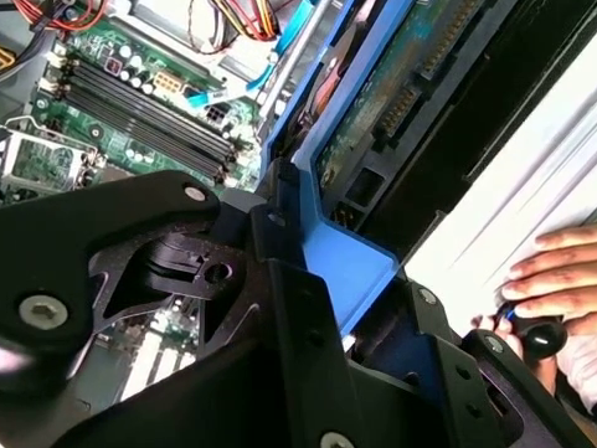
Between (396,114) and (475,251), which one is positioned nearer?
(396,114)

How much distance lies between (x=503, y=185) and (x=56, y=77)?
0.368 m

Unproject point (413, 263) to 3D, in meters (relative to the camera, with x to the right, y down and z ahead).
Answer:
(0.110, 0.038, 0.467)

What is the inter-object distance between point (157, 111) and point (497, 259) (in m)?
0.332

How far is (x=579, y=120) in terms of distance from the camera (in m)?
0.405

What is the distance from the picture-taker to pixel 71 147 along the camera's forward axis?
383 millimetres

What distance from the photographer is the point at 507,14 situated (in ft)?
0.379

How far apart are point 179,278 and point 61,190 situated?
1.124ft

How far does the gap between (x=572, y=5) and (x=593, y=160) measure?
0.362 m

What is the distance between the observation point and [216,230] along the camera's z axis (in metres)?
0.115

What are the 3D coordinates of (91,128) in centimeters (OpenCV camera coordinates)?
(-16.3, -7.5, 38.7)

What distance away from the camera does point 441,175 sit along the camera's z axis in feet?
0.435

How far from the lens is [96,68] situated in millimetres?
362

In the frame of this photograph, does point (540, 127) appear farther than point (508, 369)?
Yes

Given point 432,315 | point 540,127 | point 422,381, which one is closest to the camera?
point 422,381

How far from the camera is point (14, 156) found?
1.235ft

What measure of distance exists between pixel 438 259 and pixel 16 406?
0.437 meters

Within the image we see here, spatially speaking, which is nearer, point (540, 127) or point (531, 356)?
point (540, 127)

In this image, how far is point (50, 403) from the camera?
0.217 feet

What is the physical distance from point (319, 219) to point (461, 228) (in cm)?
35.4

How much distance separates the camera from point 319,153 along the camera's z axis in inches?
6.11

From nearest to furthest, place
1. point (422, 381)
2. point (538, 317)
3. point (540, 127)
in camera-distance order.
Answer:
point (422, 381) < point (540, 127) < point (538, 317)

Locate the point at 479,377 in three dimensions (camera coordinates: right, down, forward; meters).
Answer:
(0.036, 0.031, 0.097)
